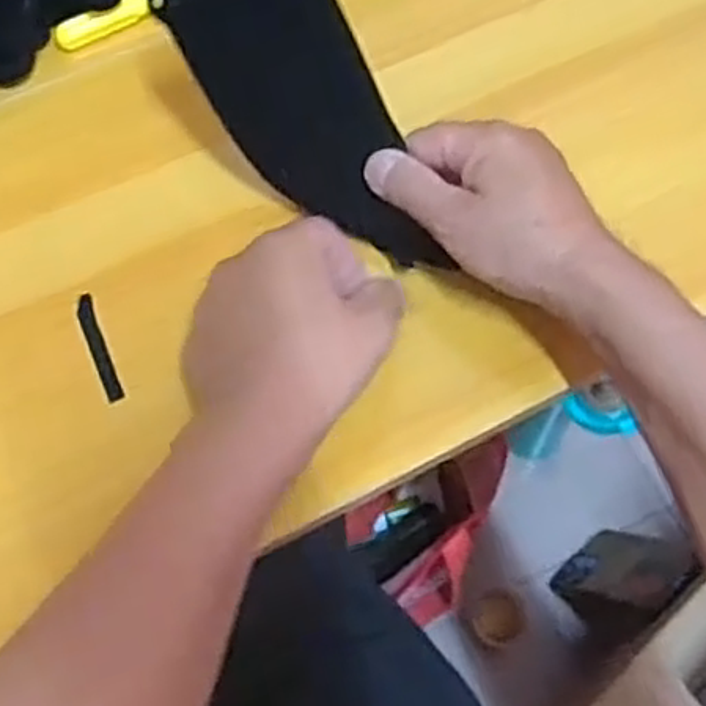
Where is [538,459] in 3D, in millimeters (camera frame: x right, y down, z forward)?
(186, 104, 1043)

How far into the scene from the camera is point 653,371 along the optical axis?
421 mm

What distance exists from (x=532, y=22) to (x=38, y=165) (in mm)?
298

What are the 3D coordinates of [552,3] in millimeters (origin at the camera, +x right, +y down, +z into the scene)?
(117, -204, 572)

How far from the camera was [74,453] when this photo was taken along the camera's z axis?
1.610ft

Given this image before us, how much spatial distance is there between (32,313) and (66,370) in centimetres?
3.7

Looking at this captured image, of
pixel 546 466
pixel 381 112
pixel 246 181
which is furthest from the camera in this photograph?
pixel 546 466

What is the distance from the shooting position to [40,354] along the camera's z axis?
1.650ft

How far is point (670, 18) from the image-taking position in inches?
21.96

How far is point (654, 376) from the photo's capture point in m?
0.42

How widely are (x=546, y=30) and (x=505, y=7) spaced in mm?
28

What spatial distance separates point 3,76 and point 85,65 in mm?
48

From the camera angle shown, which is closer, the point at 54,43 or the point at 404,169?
the point at 404,169

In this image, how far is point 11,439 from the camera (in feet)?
1.60

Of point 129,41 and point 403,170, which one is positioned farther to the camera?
point 129,41

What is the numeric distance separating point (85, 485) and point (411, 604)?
42.9 centimetres

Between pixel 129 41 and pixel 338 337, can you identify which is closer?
pixel 338 337

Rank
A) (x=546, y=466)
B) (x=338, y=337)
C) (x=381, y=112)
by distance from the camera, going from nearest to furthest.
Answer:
(x=338, y=337)
(x=381, y=112)
(x=546, y=466)

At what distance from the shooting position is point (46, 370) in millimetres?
501

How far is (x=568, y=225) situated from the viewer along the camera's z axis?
1.469 feet

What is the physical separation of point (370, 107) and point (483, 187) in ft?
0.24

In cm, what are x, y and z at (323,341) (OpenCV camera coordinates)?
(-1.3, -0.5, 42.5)

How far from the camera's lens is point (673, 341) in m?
0.42
